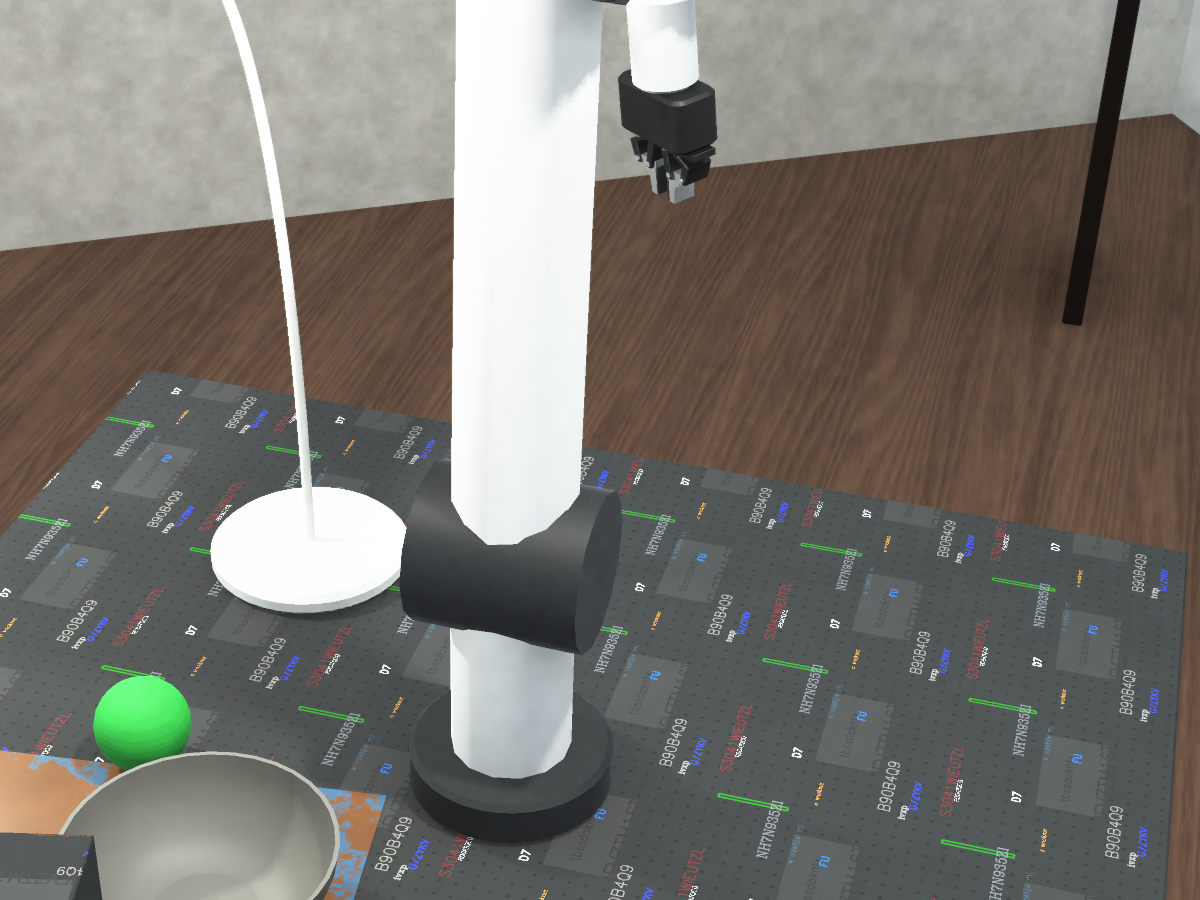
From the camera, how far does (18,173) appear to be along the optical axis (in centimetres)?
379.1

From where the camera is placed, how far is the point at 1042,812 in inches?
58.00

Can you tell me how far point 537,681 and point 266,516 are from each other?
404 millimetres

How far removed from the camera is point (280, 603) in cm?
162.4

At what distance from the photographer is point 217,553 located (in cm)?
166.7

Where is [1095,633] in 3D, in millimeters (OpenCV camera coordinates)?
(387, 143, 1645)

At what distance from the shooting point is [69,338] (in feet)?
11.833

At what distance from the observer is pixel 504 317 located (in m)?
1.248

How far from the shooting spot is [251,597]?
1632 millimetres

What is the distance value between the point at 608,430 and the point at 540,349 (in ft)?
7.079

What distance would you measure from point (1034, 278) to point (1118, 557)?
7.332 ft

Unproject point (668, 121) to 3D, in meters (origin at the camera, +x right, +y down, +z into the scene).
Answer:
(0.052, -0.247, 1.586)

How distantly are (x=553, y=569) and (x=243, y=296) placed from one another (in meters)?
2.524

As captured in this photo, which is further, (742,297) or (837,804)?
(742,297)

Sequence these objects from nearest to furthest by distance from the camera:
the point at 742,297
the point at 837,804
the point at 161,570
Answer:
the point at 837,804 → the point at 161,570 → the point at 742,297

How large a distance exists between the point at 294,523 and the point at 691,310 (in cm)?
211.5

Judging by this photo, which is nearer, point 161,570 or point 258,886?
point 258,886

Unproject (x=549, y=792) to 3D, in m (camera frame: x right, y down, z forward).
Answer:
(-0.034, 0.231, 1.423)

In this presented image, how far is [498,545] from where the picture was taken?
1.330m

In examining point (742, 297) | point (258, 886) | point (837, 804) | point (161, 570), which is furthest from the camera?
point (742, 297)

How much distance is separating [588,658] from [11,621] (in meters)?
0.443

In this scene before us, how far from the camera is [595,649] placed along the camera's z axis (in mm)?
1609
